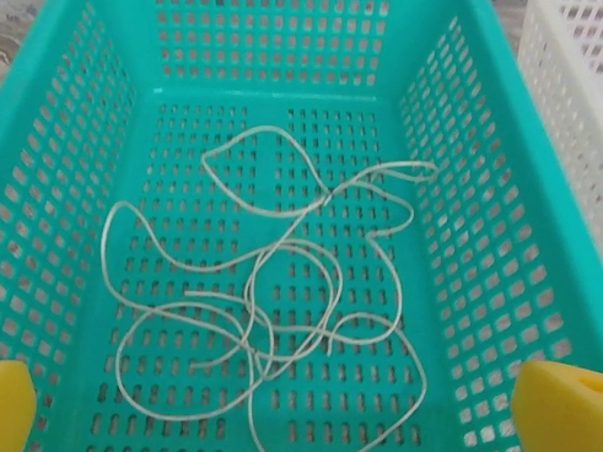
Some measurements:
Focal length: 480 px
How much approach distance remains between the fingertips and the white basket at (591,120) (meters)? approximately 0.17 m
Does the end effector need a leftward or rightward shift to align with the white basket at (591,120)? right
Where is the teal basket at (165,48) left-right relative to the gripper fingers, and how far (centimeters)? left: 8 cm
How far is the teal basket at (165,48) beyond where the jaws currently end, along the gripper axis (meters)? approximately 0.31 m
